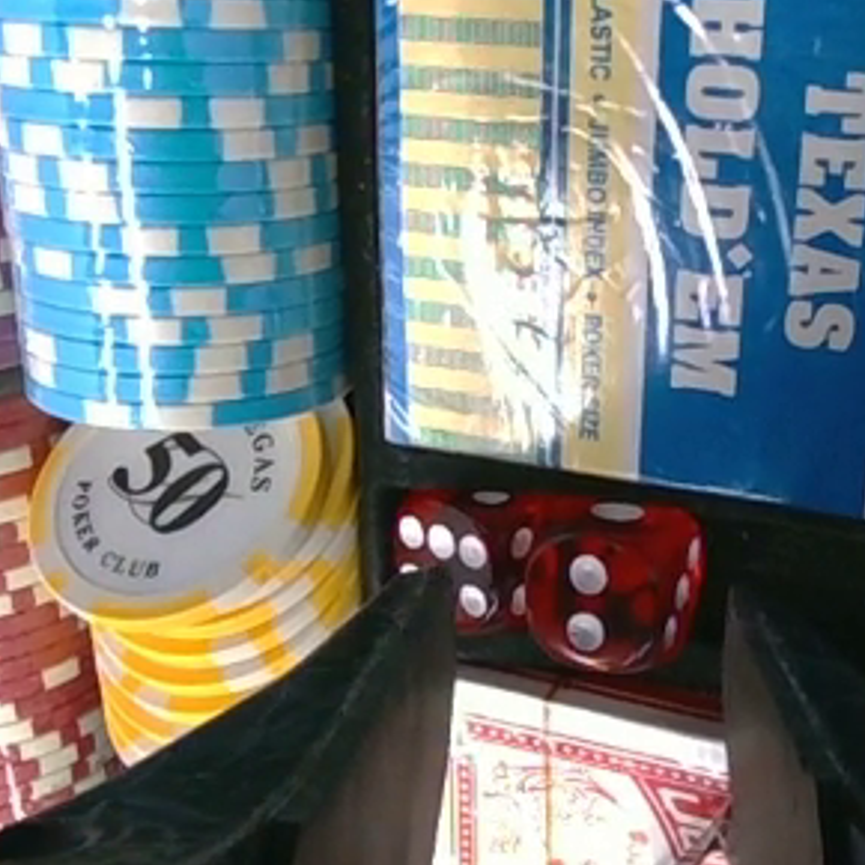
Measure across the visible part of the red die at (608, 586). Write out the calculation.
True span ≈ 2.2 cm
Edge pixels: (523, 578), (698, 596)
Span in pixels = sqrt((698 - 523)^2 + (596 - 578)^2) = 176 px
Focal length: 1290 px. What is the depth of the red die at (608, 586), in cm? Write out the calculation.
Distance from the camera = focal length * true span / span in pixels = 1290 * 2.2 / 176 = 16.1 cm
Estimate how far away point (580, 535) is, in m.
0.156
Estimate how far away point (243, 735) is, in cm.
9.6
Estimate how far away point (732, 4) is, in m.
0.125
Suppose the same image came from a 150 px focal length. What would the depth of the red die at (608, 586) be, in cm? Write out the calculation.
Distance from the camera = focal length * true span / span in pixels = 150 * 2.2 / 176 = 1.9 cm
